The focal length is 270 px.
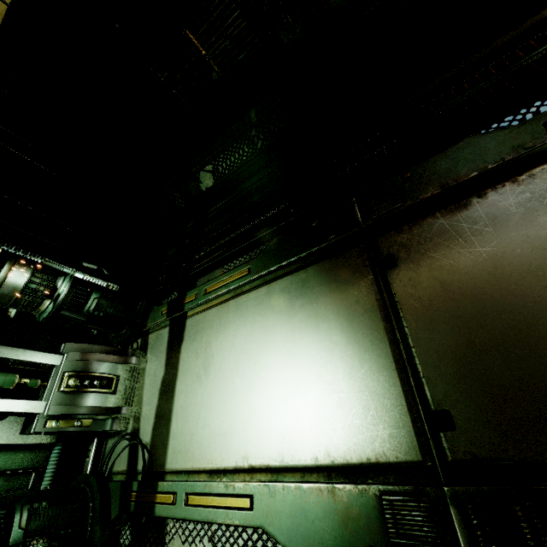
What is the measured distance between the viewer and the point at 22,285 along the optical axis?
259 cm

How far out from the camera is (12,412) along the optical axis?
95.2 inches

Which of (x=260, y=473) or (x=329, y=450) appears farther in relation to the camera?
(x=260, y=473)

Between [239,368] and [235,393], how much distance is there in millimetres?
187

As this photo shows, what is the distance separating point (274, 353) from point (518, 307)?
1474 millimetres

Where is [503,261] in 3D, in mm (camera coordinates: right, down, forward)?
(1218, -66, 1446)

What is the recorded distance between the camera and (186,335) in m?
2.85

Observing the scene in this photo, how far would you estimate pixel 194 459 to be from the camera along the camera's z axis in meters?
2.14

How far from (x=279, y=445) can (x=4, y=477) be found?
2.80 metres

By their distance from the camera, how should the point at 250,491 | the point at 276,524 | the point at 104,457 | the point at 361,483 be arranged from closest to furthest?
the point at 361,483 < the point at 276,524 < the point at 250,491 < the point at 104,457

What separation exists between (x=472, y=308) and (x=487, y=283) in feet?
0.51

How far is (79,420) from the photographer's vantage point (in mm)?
2586

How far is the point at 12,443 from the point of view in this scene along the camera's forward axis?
105 inches

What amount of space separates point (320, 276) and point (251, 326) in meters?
0.73

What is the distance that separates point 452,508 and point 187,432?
74.8 inches

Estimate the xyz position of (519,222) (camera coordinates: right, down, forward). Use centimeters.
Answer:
(132, -27, 147)

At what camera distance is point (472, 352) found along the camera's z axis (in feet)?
4.50

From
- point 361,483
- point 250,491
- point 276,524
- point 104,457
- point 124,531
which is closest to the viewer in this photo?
point 361,483

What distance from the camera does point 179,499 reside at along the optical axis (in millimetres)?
2016

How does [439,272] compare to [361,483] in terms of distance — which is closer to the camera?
[361,483]

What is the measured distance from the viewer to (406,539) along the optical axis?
121 cm

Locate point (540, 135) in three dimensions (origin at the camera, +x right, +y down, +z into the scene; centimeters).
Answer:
(151, -78, 155)

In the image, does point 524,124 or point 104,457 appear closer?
point 524,124
